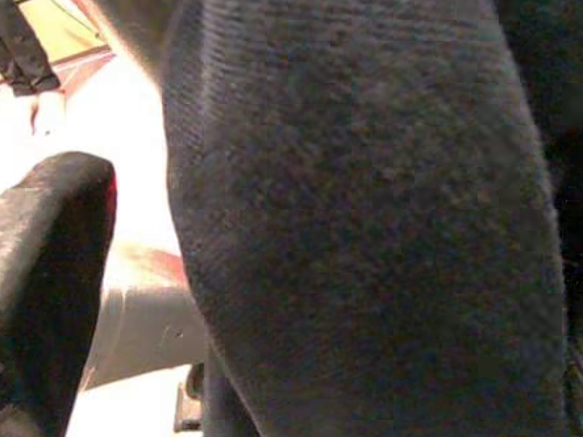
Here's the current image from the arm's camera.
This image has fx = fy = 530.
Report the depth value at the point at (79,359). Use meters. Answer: Maybe 0.076m.
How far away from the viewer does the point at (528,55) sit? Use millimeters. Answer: Approximately 70mm.
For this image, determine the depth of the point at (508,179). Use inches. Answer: That's 2.4in.
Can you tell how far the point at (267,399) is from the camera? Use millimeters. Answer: Somewhere near 81mm.
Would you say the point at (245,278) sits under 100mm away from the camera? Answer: Yes.
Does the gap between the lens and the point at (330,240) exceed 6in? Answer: No.
